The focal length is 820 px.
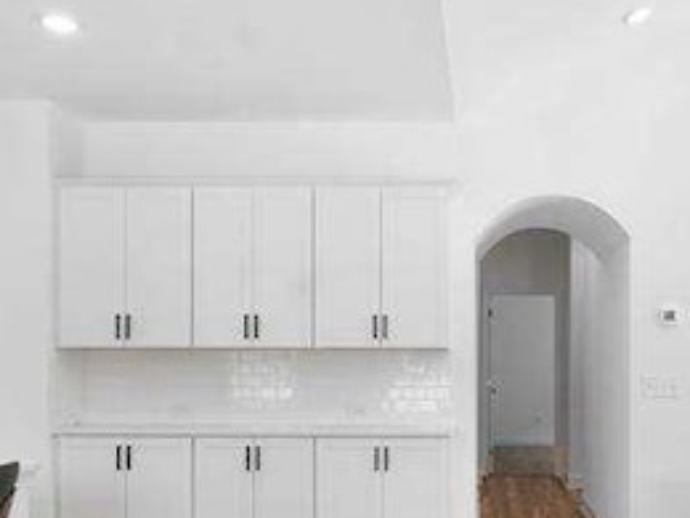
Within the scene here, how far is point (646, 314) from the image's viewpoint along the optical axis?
15.6ft

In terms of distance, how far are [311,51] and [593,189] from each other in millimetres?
1893

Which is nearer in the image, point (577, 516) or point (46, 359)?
point (46, 359)

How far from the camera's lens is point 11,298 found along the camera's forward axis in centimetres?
488

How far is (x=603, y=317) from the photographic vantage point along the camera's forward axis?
19.3 ft

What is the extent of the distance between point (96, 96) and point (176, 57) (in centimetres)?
85

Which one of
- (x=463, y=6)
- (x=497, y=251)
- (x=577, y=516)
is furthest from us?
(x=497, y=251)

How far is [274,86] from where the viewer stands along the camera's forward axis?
15.1 ft

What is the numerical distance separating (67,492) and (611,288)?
3612 mm

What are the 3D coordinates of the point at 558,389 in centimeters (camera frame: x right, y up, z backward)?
(260, -157, -960)

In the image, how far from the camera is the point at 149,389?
5.14 meters

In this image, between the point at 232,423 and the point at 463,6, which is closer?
the point at 463,6

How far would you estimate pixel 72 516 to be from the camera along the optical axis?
4722 mm

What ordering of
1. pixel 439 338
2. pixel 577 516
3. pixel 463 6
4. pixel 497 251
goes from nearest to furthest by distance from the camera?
1. pixel 463 6
2. pixel 439 338
3. pixel 577 516
4. pixel 497 251

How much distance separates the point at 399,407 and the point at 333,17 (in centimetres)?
229

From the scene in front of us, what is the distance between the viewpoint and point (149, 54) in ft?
13.9

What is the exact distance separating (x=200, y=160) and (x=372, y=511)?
2.33 m

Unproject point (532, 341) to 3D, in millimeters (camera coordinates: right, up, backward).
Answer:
(2293, -1005, -9774)

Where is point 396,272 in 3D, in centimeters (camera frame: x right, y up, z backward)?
(31, -9, -471)

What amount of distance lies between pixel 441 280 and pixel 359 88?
43.3 inches

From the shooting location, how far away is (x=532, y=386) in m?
9.84

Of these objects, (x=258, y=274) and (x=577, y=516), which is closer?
(x=258, y=274)

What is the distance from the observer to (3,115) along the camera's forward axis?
5.01m
